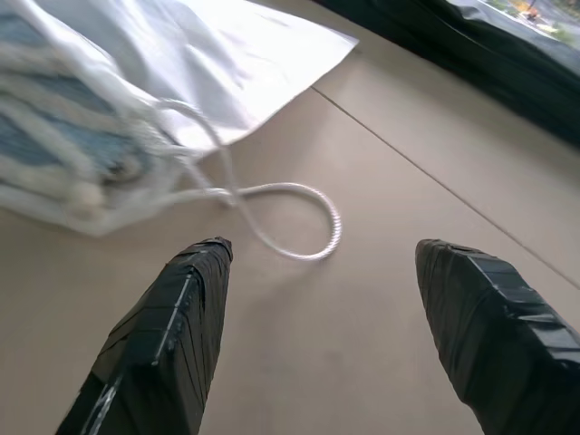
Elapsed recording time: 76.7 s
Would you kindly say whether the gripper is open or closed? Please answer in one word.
Open
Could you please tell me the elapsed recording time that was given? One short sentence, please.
The elapsed recording time is 76.7 s.
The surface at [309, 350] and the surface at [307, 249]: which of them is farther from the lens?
The surface at [307, 249]
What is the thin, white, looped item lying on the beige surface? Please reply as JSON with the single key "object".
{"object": "cord"}
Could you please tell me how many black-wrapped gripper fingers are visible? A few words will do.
Two gripper fingers
